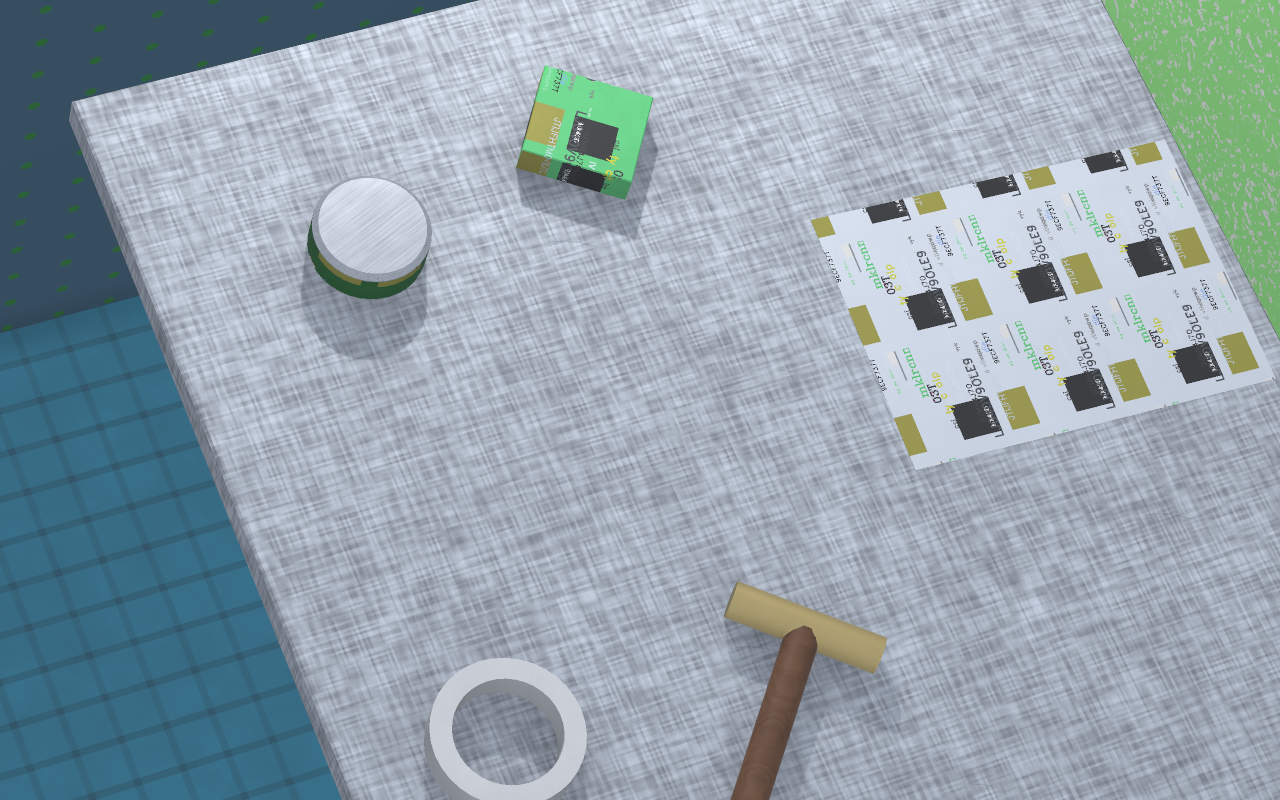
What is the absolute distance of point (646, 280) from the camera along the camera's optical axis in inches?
106.82

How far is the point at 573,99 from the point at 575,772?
521mm

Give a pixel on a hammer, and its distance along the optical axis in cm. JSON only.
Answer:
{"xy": [790, 673], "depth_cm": 256.6}

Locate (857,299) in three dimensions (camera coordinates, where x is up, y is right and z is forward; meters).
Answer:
(0.073, 0.158, 2.742)

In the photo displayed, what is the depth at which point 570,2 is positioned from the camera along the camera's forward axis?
2.808 metres

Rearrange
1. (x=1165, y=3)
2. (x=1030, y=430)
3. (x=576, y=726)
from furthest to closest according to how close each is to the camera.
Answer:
(x=1165, y=3), (x=1030, y=430), (x=576, y=726)

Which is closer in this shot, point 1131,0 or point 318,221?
point 318,221

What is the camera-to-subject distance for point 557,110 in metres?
2.732

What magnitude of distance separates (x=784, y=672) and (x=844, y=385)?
9.66 inches

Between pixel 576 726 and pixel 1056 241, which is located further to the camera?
pixel 1056 241

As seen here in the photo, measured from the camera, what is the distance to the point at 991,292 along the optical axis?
2.768 m

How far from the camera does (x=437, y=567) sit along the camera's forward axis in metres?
2.577

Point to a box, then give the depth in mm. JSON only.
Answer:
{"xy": [585, 132], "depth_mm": 2728}

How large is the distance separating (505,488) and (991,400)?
0.370 m

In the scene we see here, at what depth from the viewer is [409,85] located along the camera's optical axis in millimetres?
2747

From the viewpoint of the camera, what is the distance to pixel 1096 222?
2.815 m

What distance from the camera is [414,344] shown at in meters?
2.651

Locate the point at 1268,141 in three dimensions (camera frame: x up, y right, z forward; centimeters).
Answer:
(19.8, 48.1, 288.7)

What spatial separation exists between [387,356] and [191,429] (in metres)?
0.977
